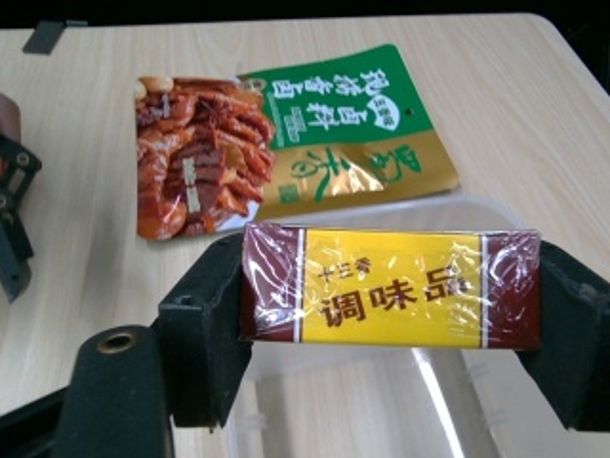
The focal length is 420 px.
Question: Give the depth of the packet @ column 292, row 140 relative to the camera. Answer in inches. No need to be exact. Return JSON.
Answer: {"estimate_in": 12}

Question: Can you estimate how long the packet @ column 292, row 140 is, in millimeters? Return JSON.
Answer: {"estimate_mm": 229}

